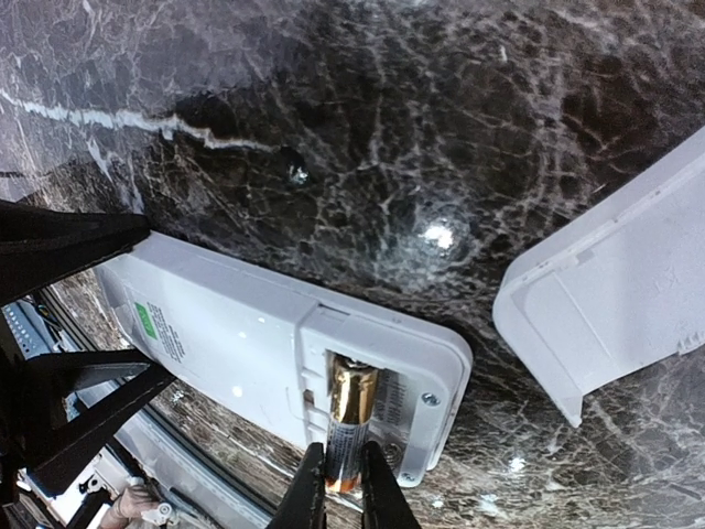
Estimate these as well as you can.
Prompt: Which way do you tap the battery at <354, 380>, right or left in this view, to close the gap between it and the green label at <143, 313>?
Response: left

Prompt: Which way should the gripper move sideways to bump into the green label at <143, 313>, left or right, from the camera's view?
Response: left

